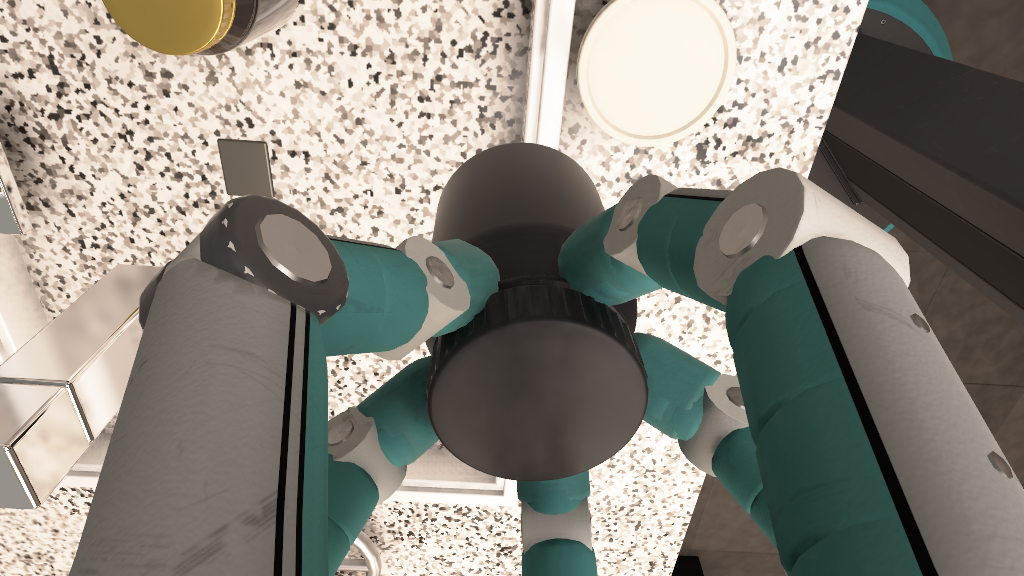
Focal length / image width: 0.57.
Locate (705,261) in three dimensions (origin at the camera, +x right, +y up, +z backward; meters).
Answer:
(0.025, 0.003, -0.077)

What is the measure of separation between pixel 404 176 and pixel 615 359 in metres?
0.36

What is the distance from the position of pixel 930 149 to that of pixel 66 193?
33.15 inches

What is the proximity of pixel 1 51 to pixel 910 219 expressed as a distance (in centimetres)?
106.8

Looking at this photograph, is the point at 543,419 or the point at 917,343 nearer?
the point at 917,343

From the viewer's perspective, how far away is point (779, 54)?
404mm

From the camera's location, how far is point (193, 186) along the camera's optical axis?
1.483 ft

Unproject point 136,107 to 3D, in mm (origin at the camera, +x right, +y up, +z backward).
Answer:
(-265, 127, -422)

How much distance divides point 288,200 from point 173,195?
8.7 centimetres

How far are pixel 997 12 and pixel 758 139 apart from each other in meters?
1.20

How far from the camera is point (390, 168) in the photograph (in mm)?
445

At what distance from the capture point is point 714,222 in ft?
0.26

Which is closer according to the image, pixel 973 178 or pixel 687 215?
pixel 687 215

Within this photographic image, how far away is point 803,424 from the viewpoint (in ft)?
0.17

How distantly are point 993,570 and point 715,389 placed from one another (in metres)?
0.09

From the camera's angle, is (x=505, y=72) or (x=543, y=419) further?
(x=505, y=72)

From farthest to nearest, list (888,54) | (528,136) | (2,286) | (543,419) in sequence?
1. (888,54)
2. (2,286)
3. (528,136)
4. (543,419)

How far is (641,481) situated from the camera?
0.62 m

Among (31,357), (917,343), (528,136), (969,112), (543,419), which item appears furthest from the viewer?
(969,112)

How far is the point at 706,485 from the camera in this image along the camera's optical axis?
192.3cm

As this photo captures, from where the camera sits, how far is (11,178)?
1.321 ft

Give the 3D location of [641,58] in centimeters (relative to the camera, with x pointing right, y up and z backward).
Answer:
(7.7, 13.6, -35.5)

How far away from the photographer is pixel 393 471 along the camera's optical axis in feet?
0.44
